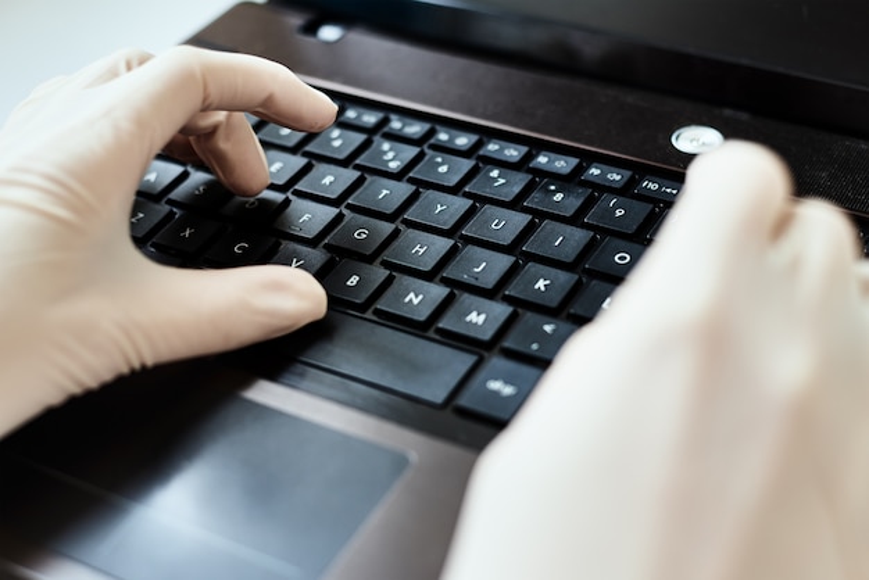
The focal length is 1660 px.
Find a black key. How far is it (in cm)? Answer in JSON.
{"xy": [379, 357], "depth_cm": 44.3}
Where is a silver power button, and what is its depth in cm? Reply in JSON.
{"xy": [696, 139], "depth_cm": 51.2}
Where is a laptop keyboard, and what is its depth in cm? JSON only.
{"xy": [422, 246], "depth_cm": 47.2}
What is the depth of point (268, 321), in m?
0.441
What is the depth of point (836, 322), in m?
0.349
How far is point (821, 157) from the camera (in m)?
0.503
